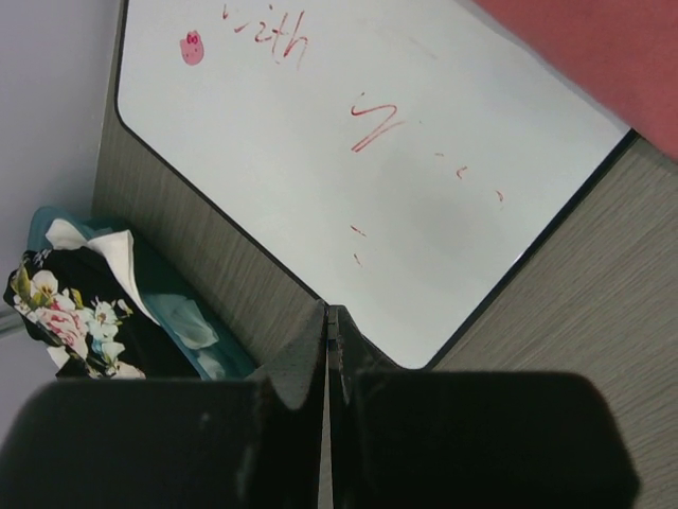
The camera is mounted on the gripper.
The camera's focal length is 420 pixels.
[request] Say which is nearer to the lens: the point at [543, 48] or the point at [380, 27].
A. the point at [543, 48]
B. the point at [380, 27]
[reply] A
[request] Does the point at [85, 351] or the point at [653, 252] sit farther from the camera?
A. the point at [85, 351]
B. the point at [653, 252]
[reply] A
[request] Say the depth of the point at [512, 323].
A. 44.2 cm
B. 28.1 cm
C. 17.8 cm
[reply] B
[request] What is the true 3D distance from the point at [85, 351] to the point at [653, 252]?
A. 11.4 cm
B. 46.5 cm
C. 23.1 cm
[reply] B
[request] i need the depth for the point at [285, 286]
A. 82.4 cm
B. 39.0 cm
[reply] B
[request] Please compute the straight-line distance between the point at [512, 323] and the point at [285, 286].
A. 29.9 cm
B. 13.5 cm
C. 20.1 cm
[reply] C
